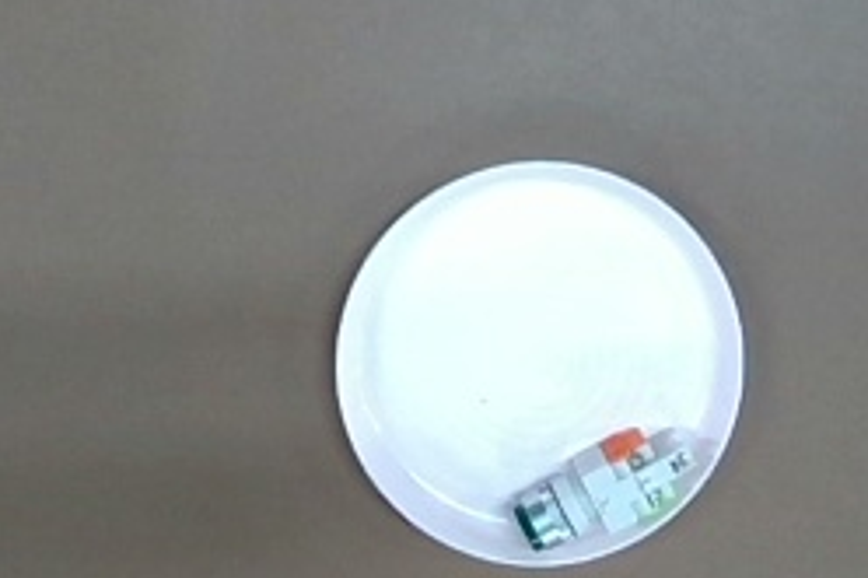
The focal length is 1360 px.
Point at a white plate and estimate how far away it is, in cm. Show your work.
Location: (540, 310)
Edge pixels: (337, 364), (743, 364)
Apparent size = 743 − 337 = 406 px
True size ≈ 18.5 cm
Depth = focal length × true size ÷ apparent size = 1360 × 18.5 ÷ 406 = 62.0 cm
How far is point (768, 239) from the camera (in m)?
0.628
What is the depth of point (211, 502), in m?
0.633
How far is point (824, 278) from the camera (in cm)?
63.0
